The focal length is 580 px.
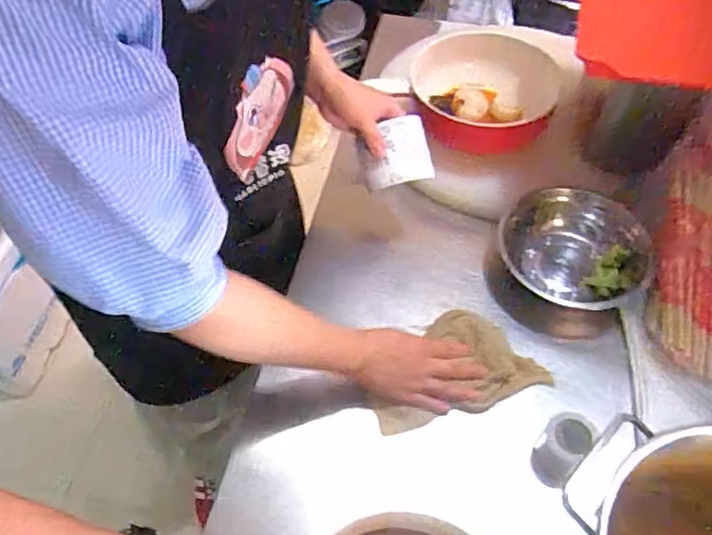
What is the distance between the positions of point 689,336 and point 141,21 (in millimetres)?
628

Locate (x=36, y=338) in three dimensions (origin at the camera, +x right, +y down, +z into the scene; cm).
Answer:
(-83.4, 18.5, 148.6)

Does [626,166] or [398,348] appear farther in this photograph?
[626,166]

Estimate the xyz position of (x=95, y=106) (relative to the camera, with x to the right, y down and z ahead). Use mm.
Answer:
(-164, -101, 365)

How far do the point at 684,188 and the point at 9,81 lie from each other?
27.57 inches

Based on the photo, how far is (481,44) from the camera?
910mm

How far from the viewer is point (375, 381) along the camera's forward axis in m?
0.620

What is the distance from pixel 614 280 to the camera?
734 mm

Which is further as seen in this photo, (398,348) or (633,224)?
(633,224)

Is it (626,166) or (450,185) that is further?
(450,185)

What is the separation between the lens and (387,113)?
0.743m

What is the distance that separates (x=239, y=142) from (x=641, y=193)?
0.502 metres

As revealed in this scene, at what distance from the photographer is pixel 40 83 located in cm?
34.4

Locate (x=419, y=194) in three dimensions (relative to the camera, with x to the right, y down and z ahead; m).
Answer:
(0.091, -0.104, 0.843)

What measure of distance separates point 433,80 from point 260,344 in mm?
623

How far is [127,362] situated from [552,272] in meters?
0.650

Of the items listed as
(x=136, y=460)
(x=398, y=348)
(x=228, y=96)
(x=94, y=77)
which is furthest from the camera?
(x=136, y=460)

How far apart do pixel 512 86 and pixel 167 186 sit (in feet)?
2.248

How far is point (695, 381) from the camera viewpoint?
644 millimetres

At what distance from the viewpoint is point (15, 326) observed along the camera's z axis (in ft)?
4.797

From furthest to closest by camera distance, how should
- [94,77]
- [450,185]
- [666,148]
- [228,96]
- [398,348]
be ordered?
[450,185]
[666,148]
[398,348]
[228,96]
[94,77]

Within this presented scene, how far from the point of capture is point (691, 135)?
70.7cm

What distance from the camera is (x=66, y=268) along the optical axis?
1.337ft
